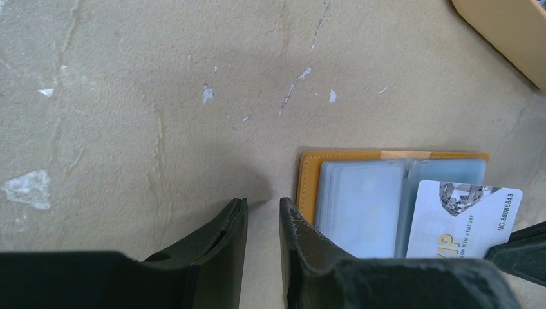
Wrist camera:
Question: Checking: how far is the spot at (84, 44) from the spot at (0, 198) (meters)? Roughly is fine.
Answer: 0.07 m

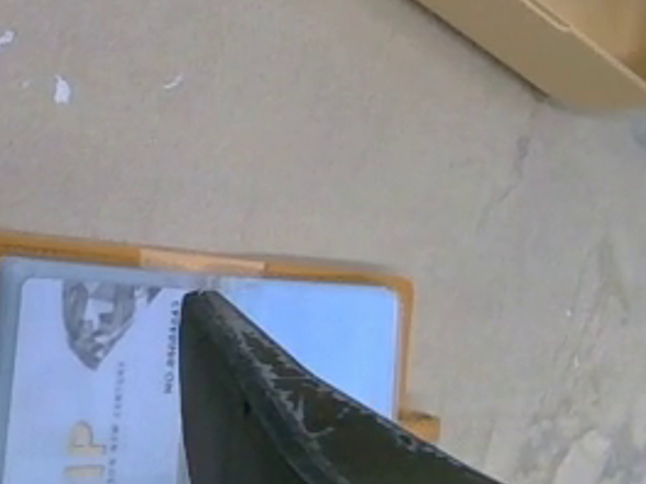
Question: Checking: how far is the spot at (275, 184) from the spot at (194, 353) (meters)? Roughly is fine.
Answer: 0.20 m

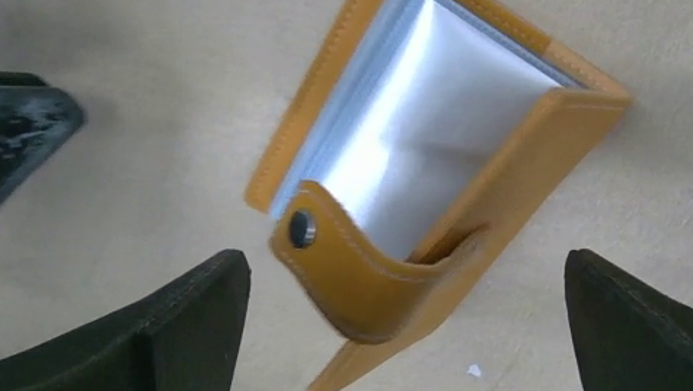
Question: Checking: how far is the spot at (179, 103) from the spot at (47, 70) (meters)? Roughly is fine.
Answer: 0.05 m

